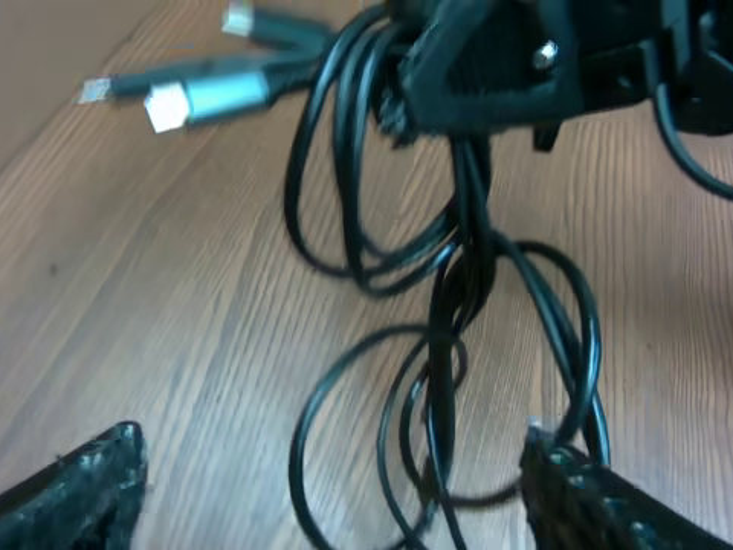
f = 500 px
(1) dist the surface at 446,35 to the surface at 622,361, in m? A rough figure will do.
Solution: 0.40 meters
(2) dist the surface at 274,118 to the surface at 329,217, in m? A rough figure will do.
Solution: 0.15 meters
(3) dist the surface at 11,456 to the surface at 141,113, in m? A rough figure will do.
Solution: 0.36 meters
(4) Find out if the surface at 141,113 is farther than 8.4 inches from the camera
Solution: Yes
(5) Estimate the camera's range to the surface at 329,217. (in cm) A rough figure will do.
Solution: 49 centimeters
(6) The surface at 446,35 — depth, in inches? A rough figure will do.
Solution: 6 inches
